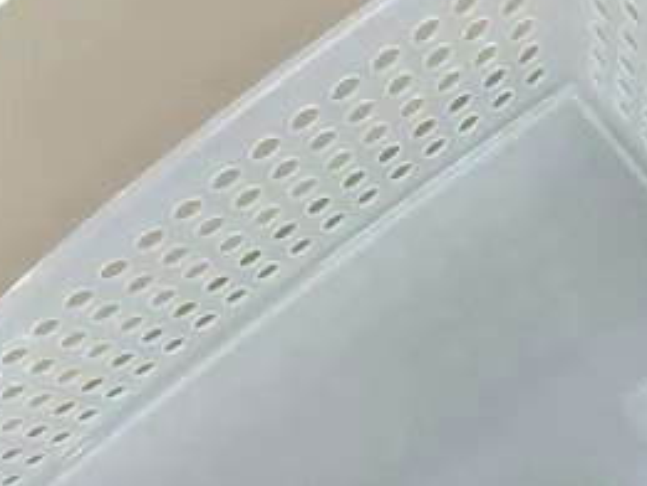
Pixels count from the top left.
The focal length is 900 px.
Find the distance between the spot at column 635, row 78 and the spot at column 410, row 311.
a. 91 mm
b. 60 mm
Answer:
a
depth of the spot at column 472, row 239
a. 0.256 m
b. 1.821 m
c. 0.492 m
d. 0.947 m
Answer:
a
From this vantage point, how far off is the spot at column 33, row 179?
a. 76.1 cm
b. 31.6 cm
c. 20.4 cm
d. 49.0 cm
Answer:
b
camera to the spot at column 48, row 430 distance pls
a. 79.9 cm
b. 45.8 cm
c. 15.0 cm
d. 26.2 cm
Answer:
d
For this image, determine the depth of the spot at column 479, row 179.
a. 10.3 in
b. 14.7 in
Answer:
a
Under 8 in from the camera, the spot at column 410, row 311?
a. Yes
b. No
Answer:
b
